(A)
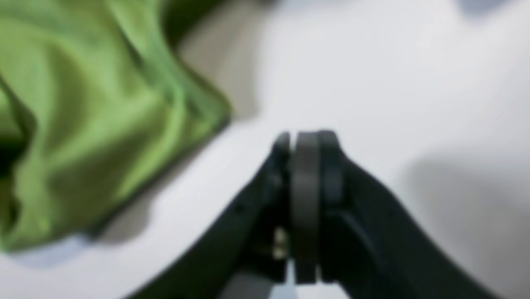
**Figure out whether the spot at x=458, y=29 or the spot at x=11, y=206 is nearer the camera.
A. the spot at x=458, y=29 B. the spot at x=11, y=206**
A. the spot at x=458, y=29

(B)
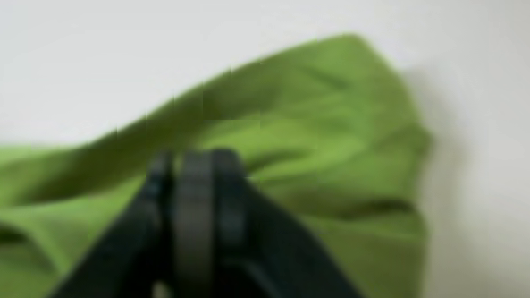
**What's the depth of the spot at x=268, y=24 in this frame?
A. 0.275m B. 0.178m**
B. 0.178m

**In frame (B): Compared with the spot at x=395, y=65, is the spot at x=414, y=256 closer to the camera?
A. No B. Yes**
B. Yes

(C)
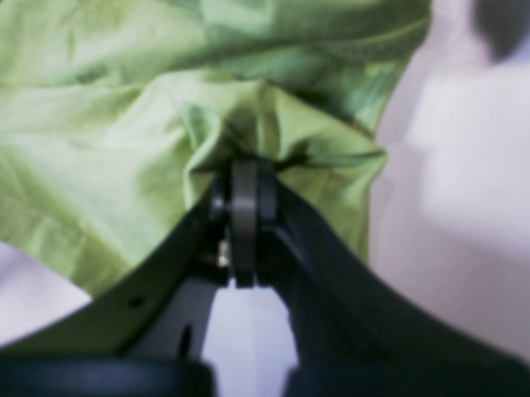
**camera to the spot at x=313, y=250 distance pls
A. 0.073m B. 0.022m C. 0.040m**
A. 0.073m

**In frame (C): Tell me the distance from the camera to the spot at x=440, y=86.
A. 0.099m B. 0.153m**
A. 0.099m

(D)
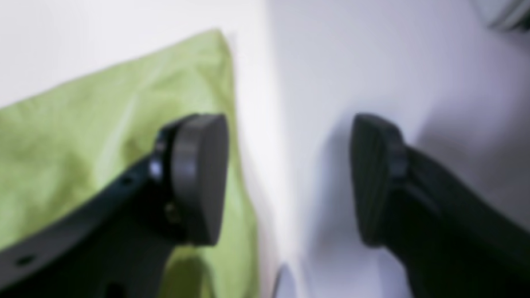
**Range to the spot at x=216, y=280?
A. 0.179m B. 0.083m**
A. 0.179m

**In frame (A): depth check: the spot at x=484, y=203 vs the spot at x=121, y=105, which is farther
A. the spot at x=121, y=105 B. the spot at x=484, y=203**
A. the spot at x=121, y=105

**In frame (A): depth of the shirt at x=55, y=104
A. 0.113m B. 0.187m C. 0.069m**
B. 0.187m

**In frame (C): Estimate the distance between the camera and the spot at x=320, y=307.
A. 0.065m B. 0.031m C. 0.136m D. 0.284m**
A. 0.065m

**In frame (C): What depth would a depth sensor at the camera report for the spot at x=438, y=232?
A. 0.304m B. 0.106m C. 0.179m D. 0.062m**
B. 0.106m

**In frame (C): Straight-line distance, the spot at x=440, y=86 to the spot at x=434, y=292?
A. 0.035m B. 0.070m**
B. 0.070m

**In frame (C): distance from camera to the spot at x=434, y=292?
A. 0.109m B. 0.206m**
A. 0.109m

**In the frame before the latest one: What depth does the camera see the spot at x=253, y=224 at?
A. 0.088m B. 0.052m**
A. 0.088m

